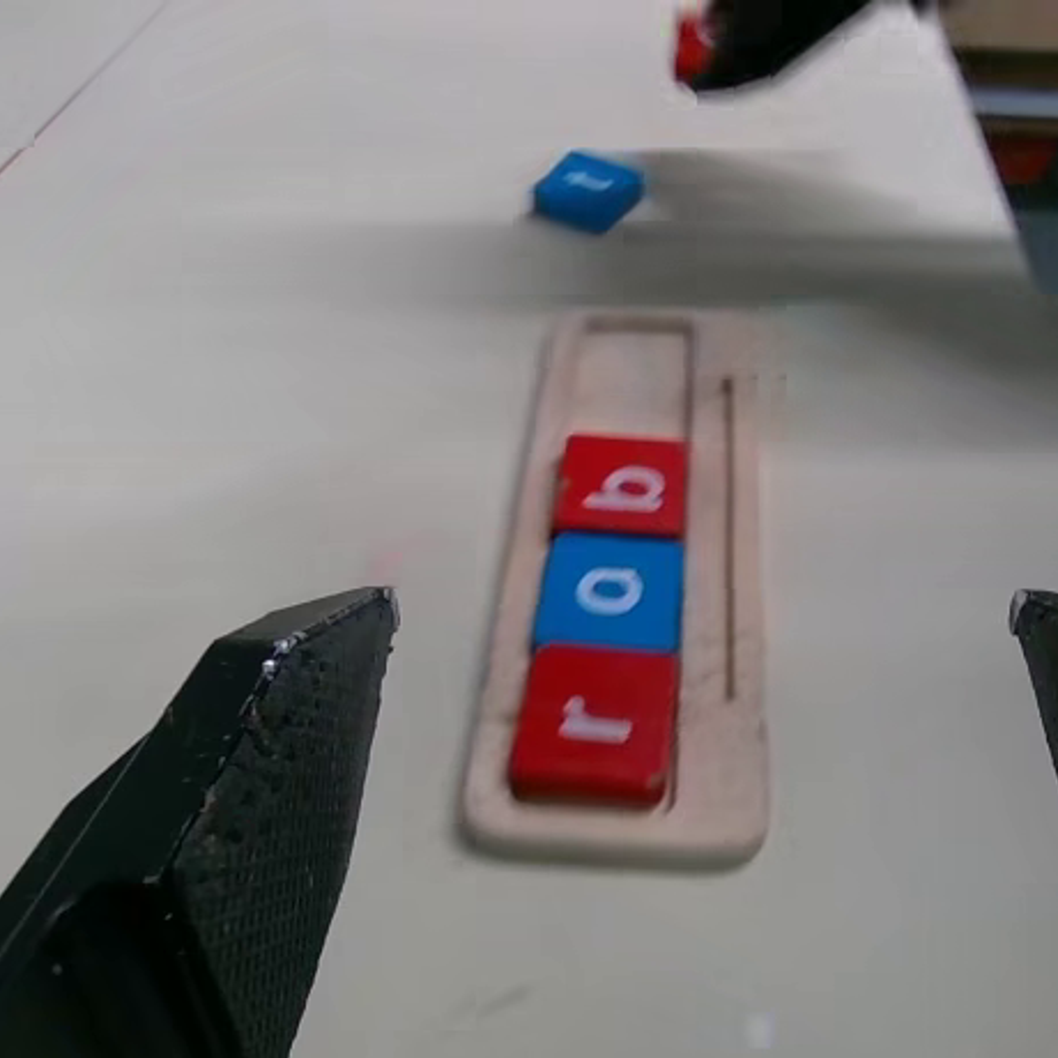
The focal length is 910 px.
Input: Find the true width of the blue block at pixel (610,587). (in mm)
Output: 31 mm
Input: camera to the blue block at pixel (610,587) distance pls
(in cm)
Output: 20.2 cm
